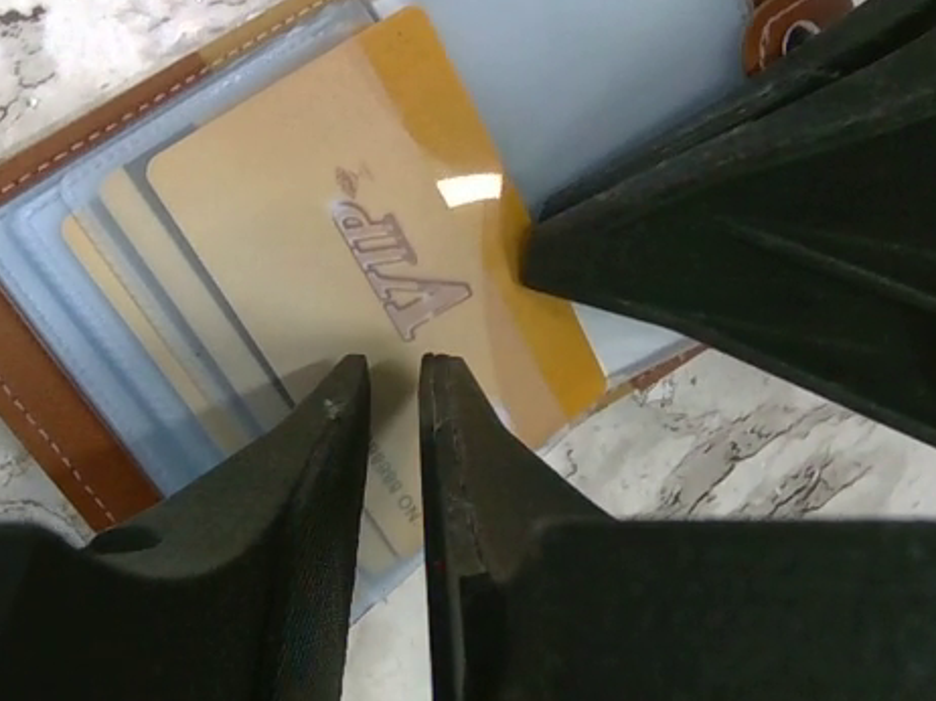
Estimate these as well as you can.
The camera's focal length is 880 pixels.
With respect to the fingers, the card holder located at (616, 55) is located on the right.
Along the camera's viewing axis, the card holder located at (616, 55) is sixteen centimetres out.
